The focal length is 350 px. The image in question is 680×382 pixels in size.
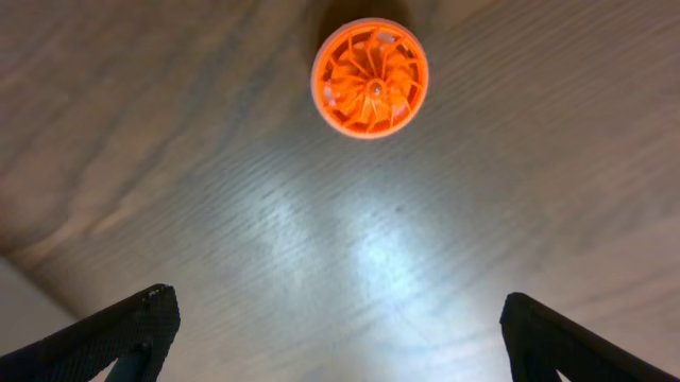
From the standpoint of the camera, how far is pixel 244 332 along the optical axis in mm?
249

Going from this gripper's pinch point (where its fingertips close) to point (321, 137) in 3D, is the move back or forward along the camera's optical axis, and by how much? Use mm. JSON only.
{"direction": "forward", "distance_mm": 89}

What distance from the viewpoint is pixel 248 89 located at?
0.557ft

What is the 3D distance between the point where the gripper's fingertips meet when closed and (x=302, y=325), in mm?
168

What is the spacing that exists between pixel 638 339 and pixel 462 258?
188 mm

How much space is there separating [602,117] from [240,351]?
28.1 cm

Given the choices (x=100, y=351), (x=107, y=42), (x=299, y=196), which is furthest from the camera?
(x=299, y=196)

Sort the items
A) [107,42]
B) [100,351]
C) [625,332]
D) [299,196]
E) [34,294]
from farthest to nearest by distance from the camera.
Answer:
[625,332], [34,294], [299,196], [107,42], [100,351]

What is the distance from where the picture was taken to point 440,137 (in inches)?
7.37

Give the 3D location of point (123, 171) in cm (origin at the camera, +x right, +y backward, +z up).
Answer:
(-11.6, -18.6, 1.0)

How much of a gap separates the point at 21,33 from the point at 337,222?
0.18 m

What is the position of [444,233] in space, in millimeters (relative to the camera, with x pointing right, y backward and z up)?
(68, -218, -28)

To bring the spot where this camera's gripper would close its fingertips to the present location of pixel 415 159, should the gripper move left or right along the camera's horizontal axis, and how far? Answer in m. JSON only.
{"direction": "right", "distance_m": 0.044}

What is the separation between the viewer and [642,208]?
0.22 m

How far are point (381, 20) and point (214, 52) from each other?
0.259ft

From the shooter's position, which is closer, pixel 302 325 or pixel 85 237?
pixel 85 237

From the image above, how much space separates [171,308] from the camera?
9.7cm

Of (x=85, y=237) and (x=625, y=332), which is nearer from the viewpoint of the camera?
(x=85, y=237)

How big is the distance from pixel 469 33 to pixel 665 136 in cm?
13.6

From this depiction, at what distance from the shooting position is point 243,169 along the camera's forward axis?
0.19 metres

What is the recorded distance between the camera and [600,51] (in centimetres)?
17.1

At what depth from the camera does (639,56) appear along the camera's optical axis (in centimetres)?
17.3

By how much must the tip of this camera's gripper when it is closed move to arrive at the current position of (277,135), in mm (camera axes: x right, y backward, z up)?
(-31, -87, 63)

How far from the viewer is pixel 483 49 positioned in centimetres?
16.7

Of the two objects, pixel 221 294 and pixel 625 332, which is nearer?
pixel 221 294

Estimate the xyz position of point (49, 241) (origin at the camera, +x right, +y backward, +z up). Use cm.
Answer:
(-17.1, -20.4, -3.1)

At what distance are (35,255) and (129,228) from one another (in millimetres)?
63
